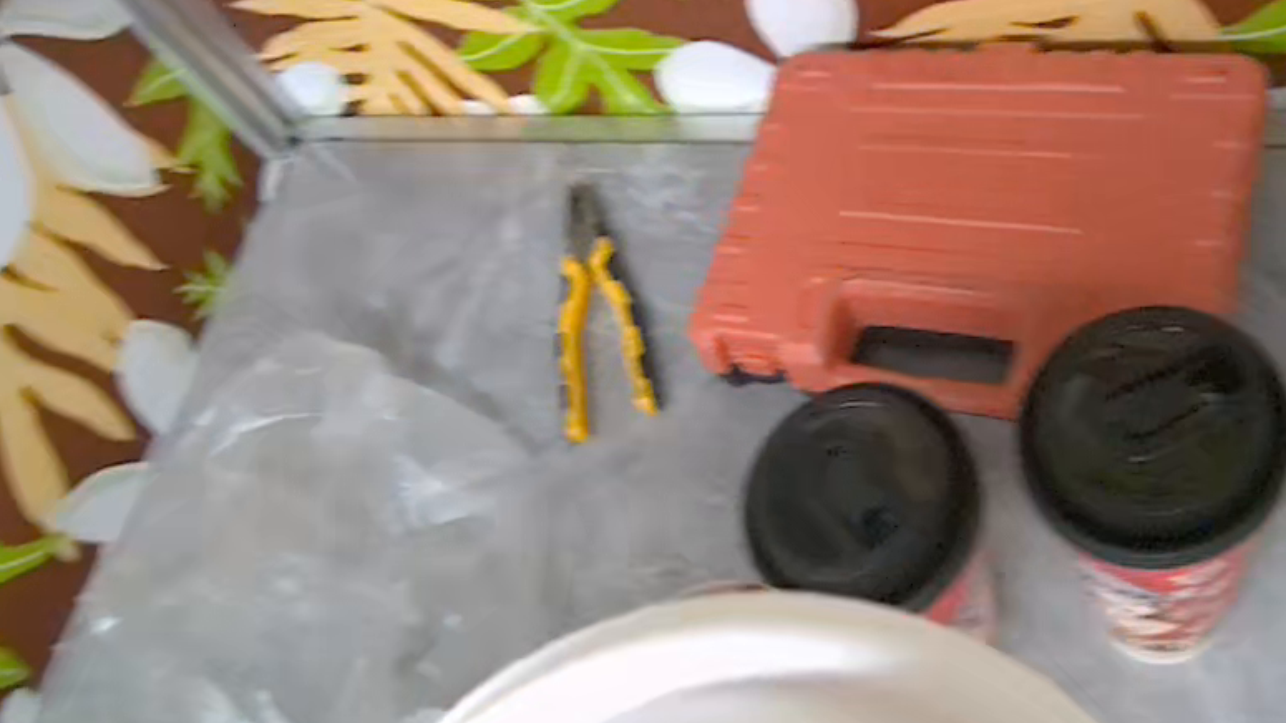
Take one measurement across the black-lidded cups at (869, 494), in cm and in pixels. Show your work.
Real size ≈ 8.5 cm
Edge pixels: (752, 465), (982, 523)
Apparent size = sqrt((982 - 752)^2 + (523 - 465)^2) = 237 px
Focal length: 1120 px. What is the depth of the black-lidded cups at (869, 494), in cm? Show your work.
Distance from the camera = focal length * real size / apparent size = 1120 * 8.5 / 237 = 40.2 cm
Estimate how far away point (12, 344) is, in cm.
75.4
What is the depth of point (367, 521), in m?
0.678
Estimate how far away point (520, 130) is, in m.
0.805
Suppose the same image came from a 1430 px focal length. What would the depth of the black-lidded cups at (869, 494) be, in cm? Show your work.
Distance from the camera = focal length * real size / apparent size = 1430 * 8.5 / 237 = 51.3 cm
